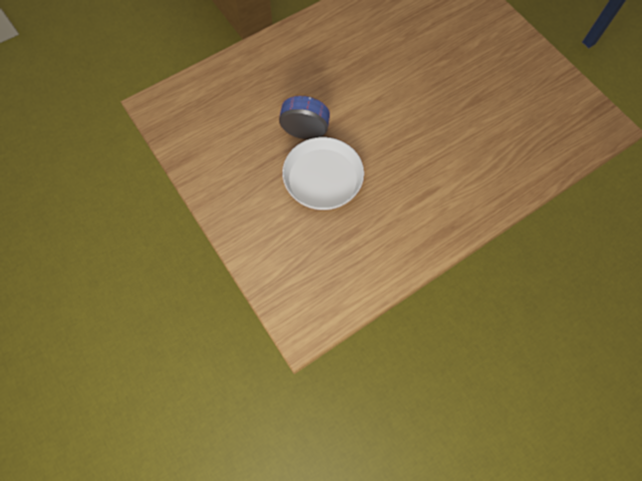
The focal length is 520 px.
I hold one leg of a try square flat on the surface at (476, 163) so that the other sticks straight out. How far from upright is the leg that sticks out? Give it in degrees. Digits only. 0
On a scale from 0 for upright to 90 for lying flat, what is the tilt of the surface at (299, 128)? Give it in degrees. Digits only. 0
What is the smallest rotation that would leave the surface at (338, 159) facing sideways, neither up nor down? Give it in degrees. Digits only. 89
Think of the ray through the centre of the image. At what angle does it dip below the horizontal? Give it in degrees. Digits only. 68
